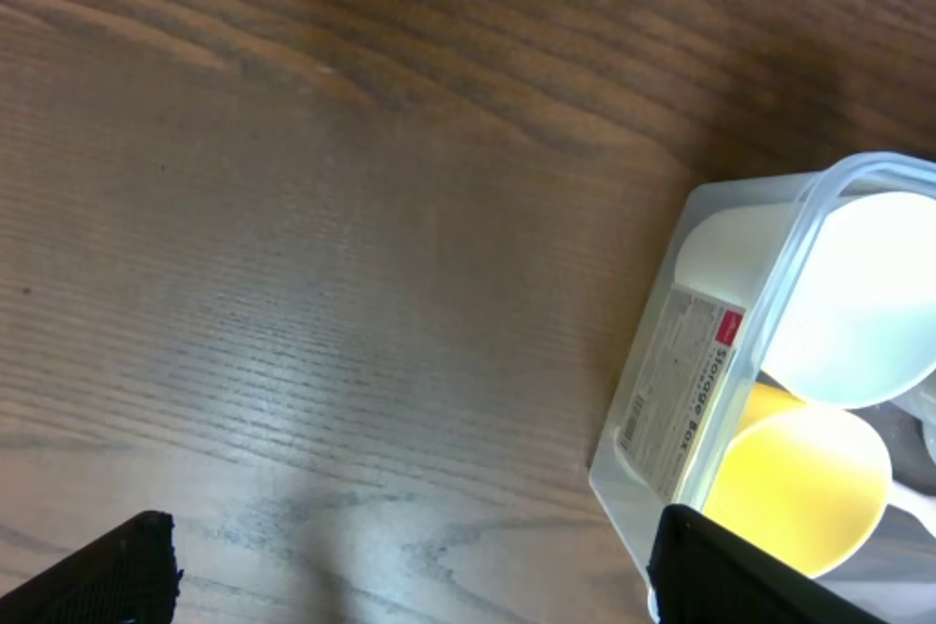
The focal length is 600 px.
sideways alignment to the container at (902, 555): right: 0.29 metres
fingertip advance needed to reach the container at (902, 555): 0.18 metres
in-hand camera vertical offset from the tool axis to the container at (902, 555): down: 0.20 metres
